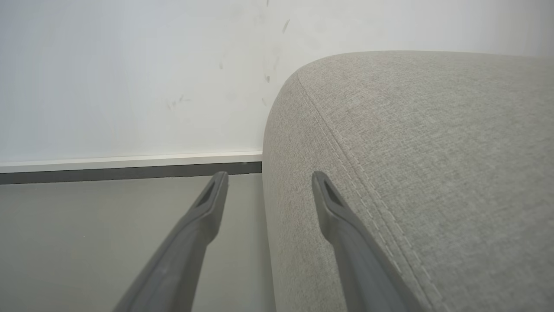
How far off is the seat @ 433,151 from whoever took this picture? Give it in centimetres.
~10.7 centimetres
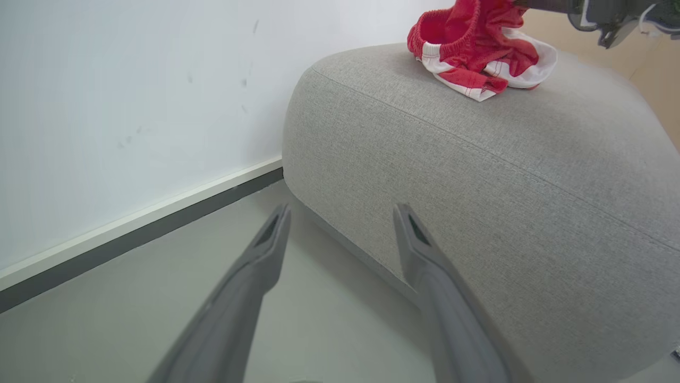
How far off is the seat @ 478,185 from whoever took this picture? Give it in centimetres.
~27.1 centimetres
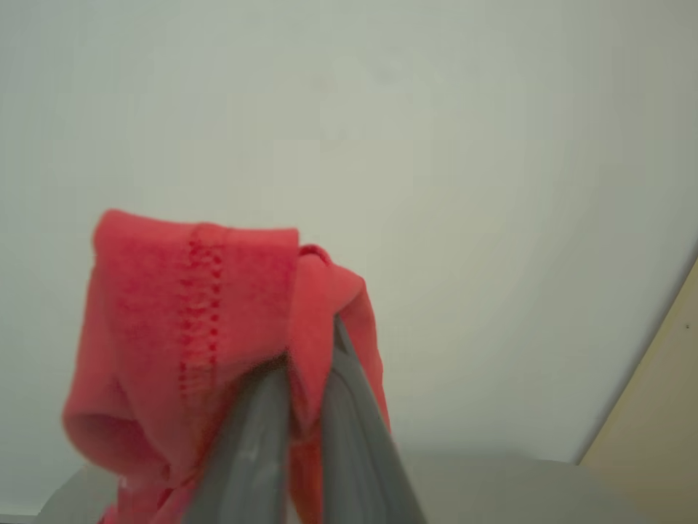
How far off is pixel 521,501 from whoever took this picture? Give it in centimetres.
~56.6 centimetres
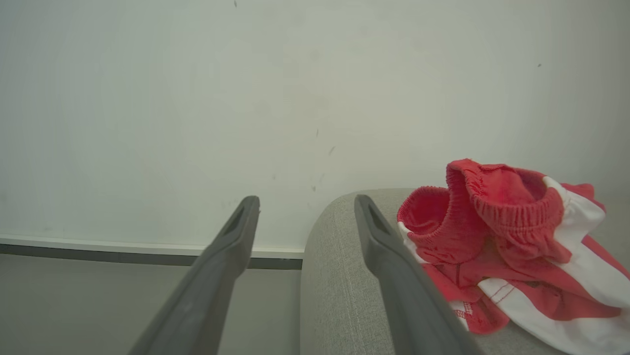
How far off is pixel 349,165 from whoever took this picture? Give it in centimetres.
~52.1 centimetres
